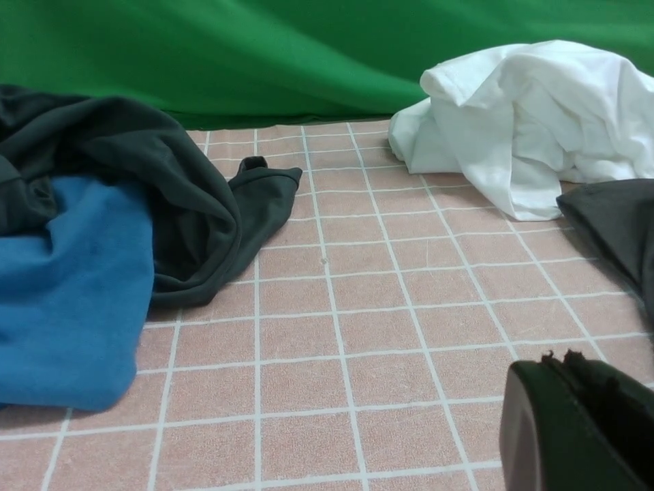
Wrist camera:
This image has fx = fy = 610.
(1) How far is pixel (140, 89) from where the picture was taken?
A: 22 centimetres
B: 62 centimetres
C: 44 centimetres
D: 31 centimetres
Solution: B
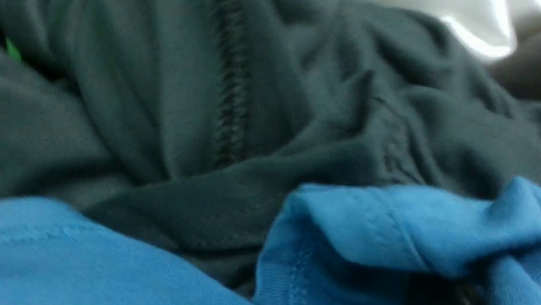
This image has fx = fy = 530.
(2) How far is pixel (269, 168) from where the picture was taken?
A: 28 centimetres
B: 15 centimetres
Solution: B
